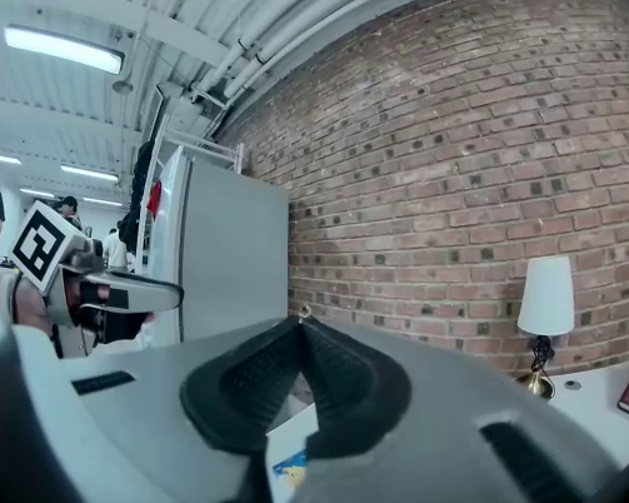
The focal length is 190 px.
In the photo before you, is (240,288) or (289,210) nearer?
(240,288)

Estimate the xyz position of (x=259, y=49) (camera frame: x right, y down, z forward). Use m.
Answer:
(-0.369, -1.411, 0.828)

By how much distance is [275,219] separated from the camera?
0.84 metres

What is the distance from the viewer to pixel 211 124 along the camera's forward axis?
1.48 metres

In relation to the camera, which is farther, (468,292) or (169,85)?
(169,85)

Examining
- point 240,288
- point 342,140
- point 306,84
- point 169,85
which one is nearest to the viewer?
point 240,288

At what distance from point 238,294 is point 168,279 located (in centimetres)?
26.7

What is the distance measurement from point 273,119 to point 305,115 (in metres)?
0.35

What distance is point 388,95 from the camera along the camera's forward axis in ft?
2.07

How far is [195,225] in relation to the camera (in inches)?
21.61

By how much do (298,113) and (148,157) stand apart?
3.126ft

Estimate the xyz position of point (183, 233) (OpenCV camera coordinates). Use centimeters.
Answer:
(-41.9, -4.7, 51.6)

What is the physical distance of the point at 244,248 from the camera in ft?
2.33

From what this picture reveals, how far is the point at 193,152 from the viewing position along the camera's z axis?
0.99 meters

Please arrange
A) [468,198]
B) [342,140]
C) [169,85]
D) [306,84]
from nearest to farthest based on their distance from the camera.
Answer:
[468,198], [342,140], [306,84], [169,85]

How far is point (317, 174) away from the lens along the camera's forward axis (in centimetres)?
88.3

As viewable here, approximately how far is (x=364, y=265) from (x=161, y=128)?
1.36m

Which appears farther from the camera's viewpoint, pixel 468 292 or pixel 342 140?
pixel 342 140

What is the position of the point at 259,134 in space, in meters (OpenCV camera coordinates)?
(-0.418, -0.890, 1.219)

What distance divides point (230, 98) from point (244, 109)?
0.803 feet

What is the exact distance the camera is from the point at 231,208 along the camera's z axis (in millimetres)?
659

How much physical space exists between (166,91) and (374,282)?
7.492ft

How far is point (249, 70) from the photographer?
92.2 centimetres
